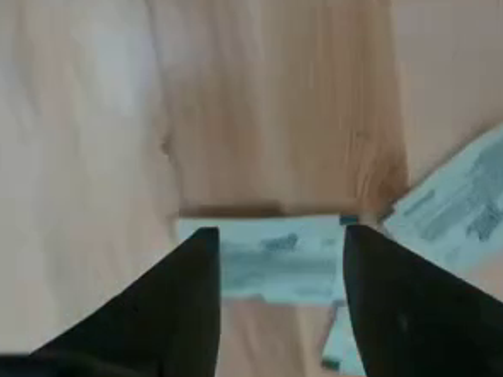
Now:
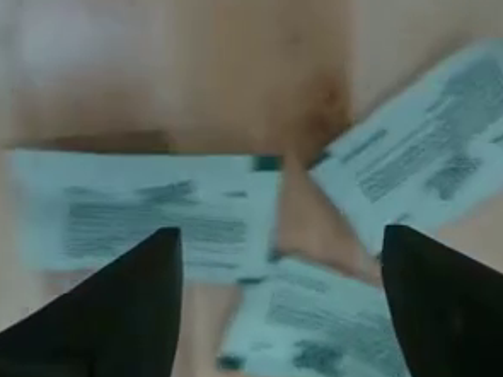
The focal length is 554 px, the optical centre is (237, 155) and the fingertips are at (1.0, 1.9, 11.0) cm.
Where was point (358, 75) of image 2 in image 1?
[412, 155]
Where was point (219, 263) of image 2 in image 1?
[318, 290]
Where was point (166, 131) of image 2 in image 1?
[279, 201]
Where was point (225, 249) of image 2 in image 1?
[322, 280]
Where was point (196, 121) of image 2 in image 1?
[300, 193]
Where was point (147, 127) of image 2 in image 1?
[266, 198]
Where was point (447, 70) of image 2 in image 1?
[478, 147]
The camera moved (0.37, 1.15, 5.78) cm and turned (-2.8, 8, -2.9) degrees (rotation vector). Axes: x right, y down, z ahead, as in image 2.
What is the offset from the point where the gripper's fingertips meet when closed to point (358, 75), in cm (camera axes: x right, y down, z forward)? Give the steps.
Same point in image 1: (412, 155)
Lens distortion: small
Corrected for the turn = (412, 155) rotated by (2.8, -8, 2.9) degrees = (331, 135)
Parallax in y = 135 - 75 = 60 px
Pixels from centre = 135 - 155 = -20 px
Depth = (focal length * move down - pixels from centre * move ahead) / parallax = (554 * 1.15 - (-20) * 5.78) / 60 = (637.1 - (-115.6)) / 60 = 752.7 / 60 = 12.5 cm
Right of the camera = (x - centre x) * depth / focal length = (358 - 237) * 12.5 / 554 = 2.7 cm
Down from the camera = (y - centre y) * depth / focal length = (75 - 155) * 12.5 / 554 = -1.8 cm
Offset = (right, down, depth) - fingertips = (2.7, -1.8, 12.5) - (1.0, 1.9, 11.0) = (1.7, -3.7, 1.5) cm
If I closed now, would that point be between the fingertips? no
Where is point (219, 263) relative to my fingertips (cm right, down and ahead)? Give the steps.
Same point in image 1: (318, 290)
Lens distortion: small, but the parallax is too slight for a reliable depth
Depth by eye: about 12.9 cm
Right of the camera = (x - centre x) * depth / focal length = (219 - 237) * 12.9 / 554 = -0.4 cm
Down from the camera = (y - centre y) * depth / focal length = (263 - 155) * 12.9 / 554 = 2.5 cm
Offset = (right, down, depth) - fingertips = (-0.4, 2.5, 12.9) - (1.0, 1.9, 11.0) = (-1.4, 0.6, 1.9) cm
If I closed now, would that point be between the fingertips? no
